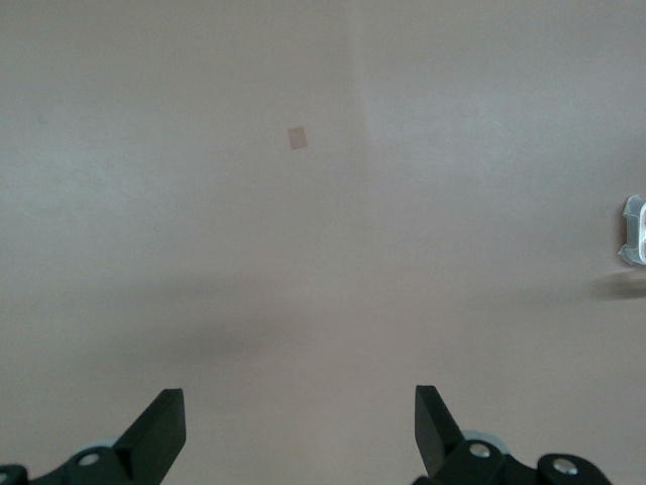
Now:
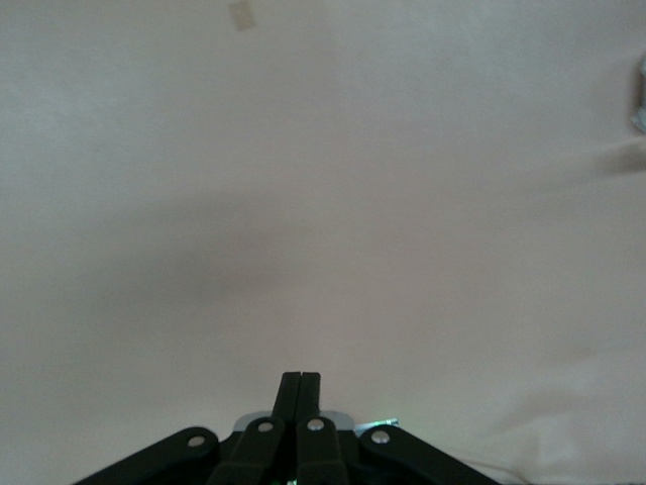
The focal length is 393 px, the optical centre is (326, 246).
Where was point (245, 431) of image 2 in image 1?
on the gripper
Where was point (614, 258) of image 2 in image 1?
[611, 377]
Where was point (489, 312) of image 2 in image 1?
[491, 419]
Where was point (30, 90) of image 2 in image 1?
[113, 176]
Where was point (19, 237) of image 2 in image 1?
[67, 296]
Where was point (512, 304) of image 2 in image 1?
[514, 413]
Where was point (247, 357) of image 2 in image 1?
[253, 438]
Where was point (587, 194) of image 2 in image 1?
[583, 314]
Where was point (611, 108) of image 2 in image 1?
[600, 241]
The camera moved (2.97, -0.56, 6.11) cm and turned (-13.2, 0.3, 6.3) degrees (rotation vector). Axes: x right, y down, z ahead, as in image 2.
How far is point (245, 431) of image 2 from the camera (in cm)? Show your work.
Same point in image 1: it moves with the camera, so can't triangulate
Depth ≈ 11.6 cm
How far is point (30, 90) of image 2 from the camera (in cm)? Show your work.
Same point in image 1: (113, 176)
Lens distortion: small
Without the rotation = (113, 176) rotated by (13.2, -0.3, -6.3) degrees = (85, 103)
Shift in x = 85 - 30 = 55 px
Pixels from centre = 85 - 326 = -241 px
Depth = (focal length × move right - pixels from centre × move ahead) / shift = (393 × 2.97 - (-241) × 6.11) / 55 = (1167.21 - (-1472.51)) / 55 = 2639.72 / 55 = 48.0 cm
